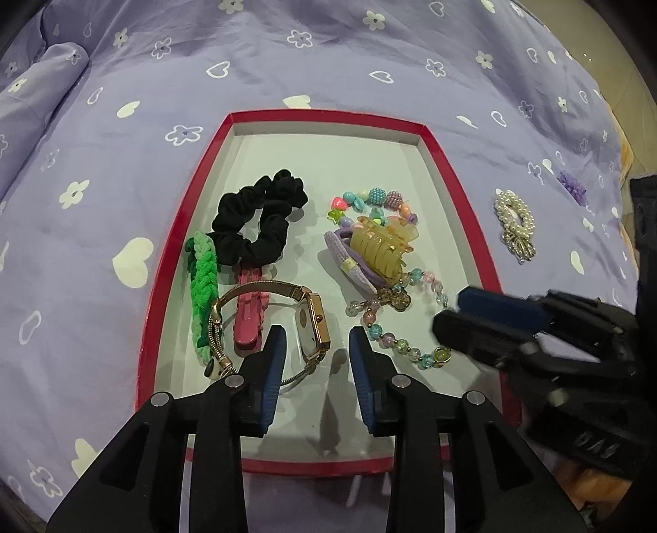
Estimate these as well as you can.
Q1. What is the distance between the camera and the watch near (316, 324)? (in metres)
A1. 0.126 m

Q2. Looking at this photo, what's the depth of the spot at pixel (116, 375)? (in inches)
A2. 4.4 in

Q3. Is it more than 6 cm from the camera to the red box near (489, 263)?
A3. yes

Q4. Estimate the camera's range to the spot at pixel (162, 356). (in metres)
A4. 0.120 m

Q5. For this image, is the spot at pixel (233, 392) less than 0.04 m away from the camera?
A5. no

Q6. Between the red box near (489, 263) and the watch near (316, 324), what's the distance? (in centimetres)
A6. 12.5 cm

